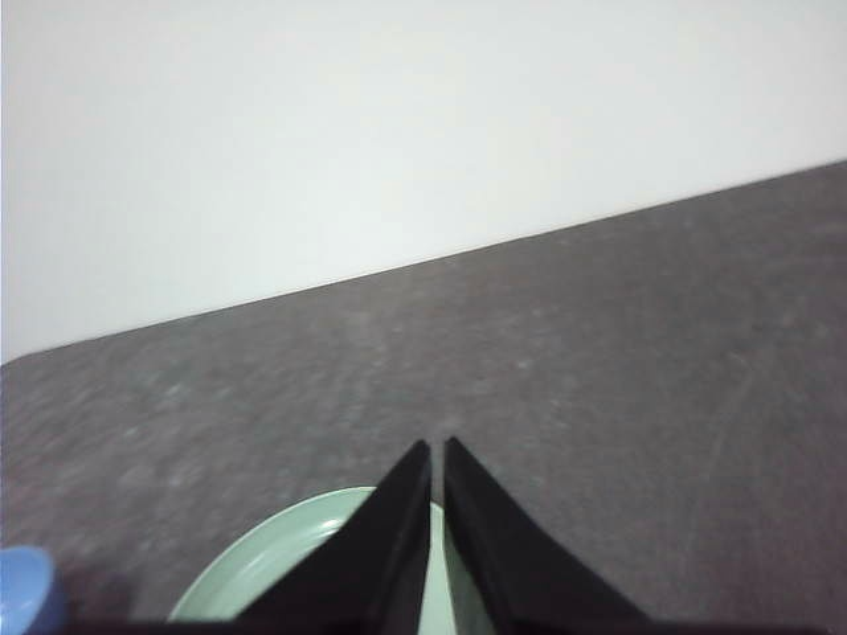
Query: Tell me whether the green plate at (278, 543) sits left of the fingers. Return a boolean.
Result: True
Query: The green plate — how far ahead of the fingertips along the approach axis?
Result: 0.228 metres
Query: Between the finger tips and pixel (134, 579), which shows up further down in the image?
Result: Pixel (134, 579)
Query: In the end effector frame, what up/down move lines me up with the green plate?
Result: Down: 0.227 metres
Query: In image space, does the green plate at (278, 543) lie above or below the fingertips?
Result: Below
